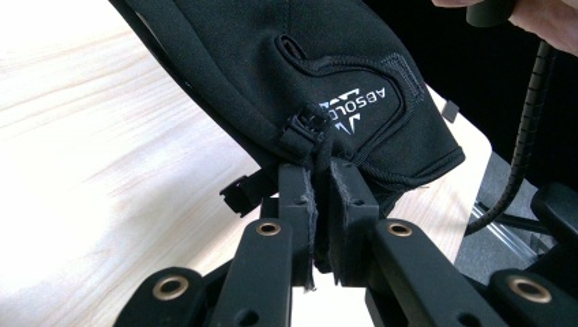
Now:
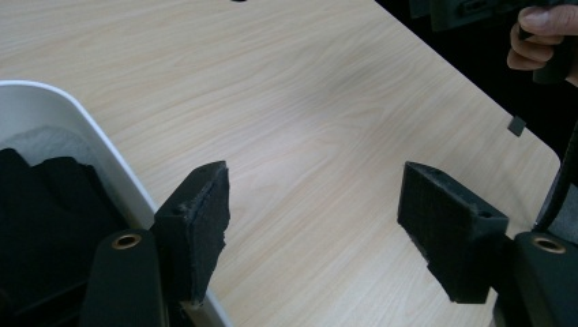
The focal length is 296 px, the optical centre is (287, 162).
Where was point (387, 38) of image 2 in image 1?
hidden
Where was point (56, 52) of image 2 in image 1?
out of view
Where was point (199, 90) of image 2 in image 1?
[51, 86]
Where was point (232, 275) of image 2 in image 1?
out of view
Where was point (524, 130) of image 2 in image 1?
[457, 115]
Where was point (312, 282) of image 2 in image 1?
out of view
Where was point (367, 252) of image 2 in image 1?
hidden
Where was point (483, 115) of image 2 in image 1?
hidden
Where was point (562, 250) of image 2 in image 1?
on the gripper
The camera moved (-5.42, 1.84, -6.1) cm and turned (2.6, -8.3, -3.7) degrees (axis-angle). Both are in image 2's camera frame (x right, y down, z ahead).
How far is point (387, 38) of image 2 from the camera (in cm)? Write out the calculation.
Match in image 1: hidden, so can't triangulate
Estimated depth ≈ 49.2 cm
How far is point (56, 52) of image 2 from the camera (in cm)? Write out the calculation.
Match in image 1: out of view, so can't triangulate
Estimated depth ≈ 30.1 cm
